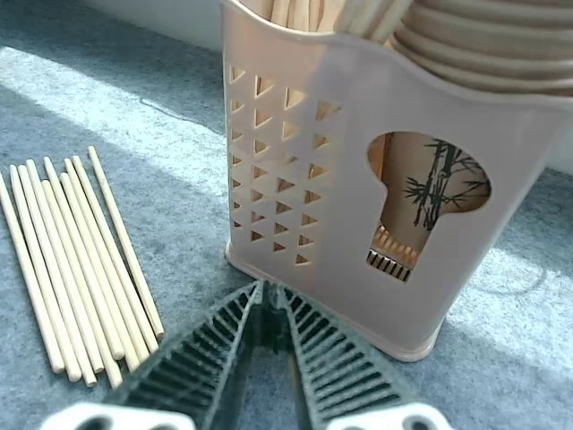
1. I'd like the distance from the camera to the spot at pixel <519, 38>. [inches]
Estimated at 4.7 inches.
2. What's the range from the camera to the spot at pixel <284, 41>? [inches]
The depth is 6.1 inches.
3. Depth check: which is nearer the camera, the spot at pixel <318, 231> or the spot at pixel <272, 100>?
That's the spot at pixel <272, 100>.
4. Compute the depth of the spot at pixel <161, 323> in camera coordinates. [inches]
8.8 inches from the camera.
5. Guess how far the spot at pixel <360, 156> is from the lens. [inches]
Around 6.6 inches.
6. Please tell me the depth of the spot at pixel <483, 196> as seen from the camera. [inches]
The camera is 6.0 inches from the spot at pixel <483, 196>.
7. Taking depth into account, what's the distance between the spot at pixel <519, 38> and the spot at pixel <161, 323>? [inches]
Around 8.2 inches.
